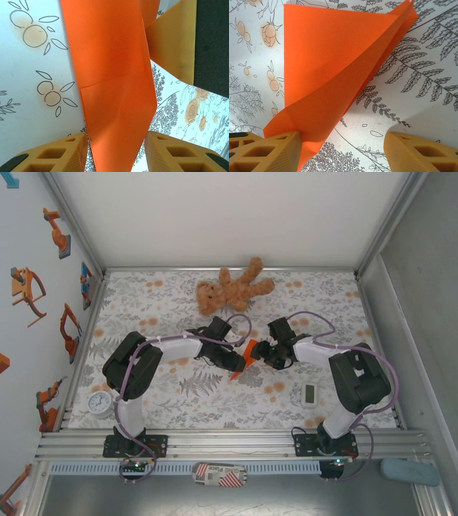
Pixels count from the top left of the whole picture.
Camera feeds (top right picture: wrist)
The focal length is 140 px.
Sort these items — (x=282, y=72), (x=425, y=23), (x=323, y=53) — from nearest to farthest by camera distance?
1. (x=425, y=23)
2. (x=323, y=53)
3. (x=282, y=72)

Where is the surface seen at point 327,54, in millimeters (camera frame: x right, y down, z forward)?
(-11, -20, 89)

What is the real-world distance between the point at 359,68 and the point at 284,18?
0.224 feet

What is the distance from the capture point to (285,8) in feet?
0.322

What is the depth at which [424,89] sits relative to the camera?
7.2 cm

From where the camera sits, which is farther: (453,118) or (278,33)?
(278,33)

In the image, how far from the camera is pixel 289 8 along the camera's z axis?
9.6cm

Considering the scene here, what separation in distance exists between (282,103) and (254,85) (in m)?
0.043

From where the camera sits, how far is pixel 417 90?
0.243ft

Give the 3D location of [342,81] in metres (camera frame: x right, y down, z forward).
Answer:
(-0.001, -0.002, 0.080)

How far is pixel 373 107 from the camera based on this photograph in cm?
8.9

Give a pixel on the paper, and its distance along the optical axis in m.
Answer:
(329, 71), 0.092 m

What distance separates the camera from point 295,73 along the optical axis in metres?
0.108

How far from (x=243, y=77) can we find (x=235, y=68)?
1.5cm

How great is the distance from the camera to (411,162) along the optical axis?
64 mm

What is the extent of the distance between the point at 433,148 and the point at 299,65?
96 millimetres

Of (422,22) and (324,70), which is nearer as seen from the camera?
(422,22)

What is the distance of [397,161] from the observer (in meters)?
0.080
